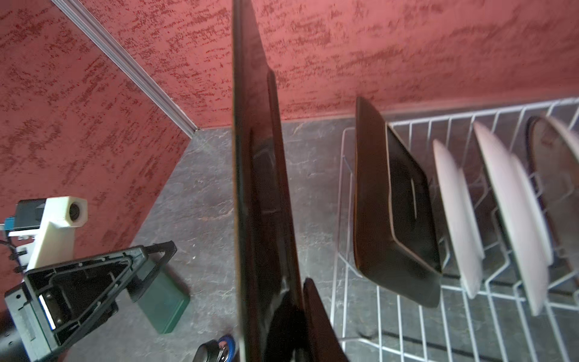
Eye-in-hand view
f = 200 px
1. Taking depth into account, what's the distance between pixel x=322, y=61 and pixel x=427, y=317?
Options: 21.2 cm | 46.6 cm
46.6 cm
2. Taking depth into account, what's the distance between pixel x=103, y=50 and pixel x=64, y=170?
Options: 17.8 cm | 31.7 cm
31.7 cm
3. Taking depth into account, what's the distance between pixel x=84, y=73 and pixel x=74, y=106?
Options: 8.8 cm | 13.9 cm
8.8 cm
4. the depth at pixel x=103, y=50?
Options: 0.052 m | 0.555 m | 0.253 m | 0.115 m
0.555 m
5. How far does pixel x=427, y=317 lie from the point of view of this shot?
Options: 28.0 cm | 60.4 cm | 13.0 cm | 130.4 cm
28.0 cm
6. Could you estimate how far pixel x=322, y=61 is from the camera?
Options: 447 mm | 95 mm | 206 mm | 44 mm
447 mm
